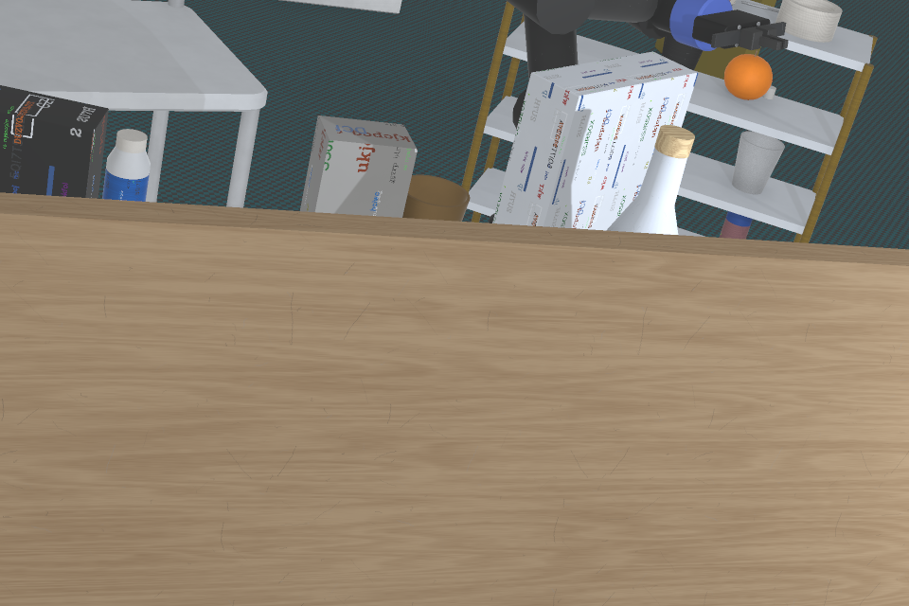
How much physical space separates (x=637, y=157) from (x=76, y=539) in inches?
31.92

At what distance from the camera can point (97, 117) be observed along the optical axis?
138.6cm

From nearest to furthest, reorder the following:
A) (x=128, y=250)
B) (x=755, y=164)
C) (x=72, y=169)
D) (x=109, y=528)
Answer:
(x=128, y=250), (x=109, y=528), (x=72, y=169), (x=755, y=164)

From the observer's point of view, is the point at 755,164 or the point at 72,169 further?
the point at 755,164

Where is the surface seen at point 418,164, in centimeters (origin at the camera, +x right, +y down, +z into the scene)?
(-8.2, -32.2, 346.5)

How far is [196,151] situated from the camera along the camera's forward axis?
325.4cm

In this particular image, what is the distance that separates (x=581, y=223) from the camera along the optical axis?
1.395 meters

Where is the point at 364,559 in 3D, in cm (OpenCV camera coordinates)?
(-4.8, 13.7, 79.6)

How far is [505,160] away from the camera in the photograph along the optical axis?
360.2 centimetres

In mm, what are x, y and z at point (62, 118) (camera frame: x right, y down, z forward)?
(-359, -169, 1367)

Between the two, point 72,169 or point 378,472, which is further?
point 72,169

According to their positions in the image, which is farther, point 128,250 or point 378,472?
point 378,472

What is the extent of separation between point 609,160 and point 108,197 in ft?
1.685

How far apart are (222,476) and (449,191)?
32.90 inches

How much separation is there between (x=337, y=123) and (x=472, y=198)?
1161mm

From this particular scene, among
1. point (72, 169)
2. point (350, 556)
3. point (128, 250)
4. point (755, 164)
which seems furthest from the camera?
point (755, 164)

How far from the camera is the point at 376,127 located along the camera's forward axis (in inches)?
57.90

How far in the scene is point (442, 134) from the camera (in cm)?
365.8

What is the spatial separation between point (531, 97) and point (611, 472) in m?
0.575

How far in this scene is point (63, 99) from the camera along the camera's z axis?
1.405 metres

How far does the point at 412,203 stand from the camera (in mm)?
1488

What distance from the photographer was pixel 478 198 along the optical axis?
8.575 ft

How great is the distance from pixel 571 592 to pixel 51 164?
0.737 metres
